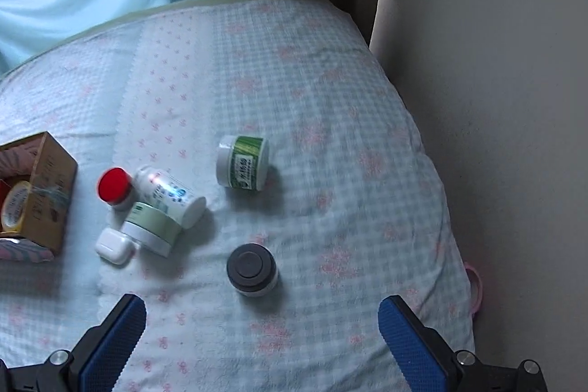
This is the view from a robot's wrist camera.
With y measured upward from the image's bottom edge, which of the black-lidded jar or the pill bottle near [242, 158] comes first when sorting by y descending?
the pill bottle
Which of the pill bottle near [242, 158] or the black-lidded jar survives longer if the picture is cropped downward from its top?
the black-lidded jar
